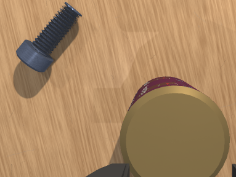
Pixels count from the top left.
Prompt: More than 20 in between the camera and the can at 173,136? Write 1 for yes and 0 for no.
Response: 0

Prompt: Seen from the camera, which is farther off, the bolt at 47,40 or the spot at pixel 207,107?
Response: The bolt at 47,40 is the more distant one.

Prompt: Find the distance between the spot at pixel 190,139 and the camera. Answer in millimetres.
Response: The spot at pixel 190,139 sits about 191 mm away.

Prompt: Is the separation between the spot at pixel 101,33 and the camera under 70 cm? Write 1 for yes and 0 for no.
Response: 1

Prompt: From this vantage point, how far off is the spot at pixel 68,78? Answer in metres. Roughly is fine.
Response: It's 0.32 m away.

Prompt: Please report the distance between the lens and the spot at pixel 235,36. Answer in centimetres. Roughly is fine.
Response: That's 30 cm.

